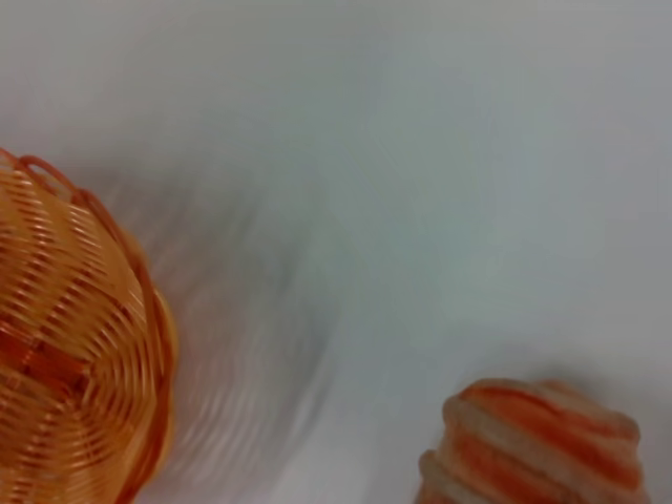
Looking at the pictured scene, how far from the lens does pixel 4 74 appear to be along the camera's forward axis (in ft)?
1.033

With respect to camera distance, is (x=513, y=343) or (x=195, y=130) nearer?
(x=513, y=343)

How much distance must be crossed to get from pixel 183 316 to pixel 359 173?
9.1 centimetres

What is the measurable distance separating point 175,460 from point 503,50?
20.1cm

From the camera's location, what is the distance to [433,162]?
246mm

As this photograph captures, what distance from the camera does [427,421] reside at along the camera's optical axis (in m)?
0.220

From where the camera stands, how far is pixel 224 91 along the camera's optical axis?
10.98 inches

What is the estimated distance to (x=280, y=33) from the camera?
280mm

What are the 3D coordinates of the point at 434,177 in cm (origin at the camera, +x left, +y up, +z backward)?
(-3.5, 2.9, -24.4)

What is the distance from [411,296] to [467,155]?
5.8cm

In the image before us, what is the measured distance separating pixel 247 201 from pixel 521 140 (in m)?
0.110

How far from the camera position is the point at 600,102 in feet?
0.772

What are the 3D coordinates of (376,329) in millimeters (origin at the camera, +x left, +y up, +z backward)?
(-12, -28, -233)

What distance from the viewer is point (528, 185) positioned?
0.234m

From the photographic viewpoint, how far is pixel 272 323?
0.801 ft

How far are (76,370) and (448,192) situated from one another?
157 mm

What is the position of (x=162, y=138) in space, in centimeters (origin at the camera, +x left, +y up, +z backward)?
(7.9, 5.1, -28.1)

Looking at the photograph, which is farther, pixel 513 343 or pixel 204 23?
pixel 204 23

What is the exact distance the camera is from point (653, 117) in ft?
0.751

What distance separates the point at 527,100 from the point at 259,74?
0.371 ft
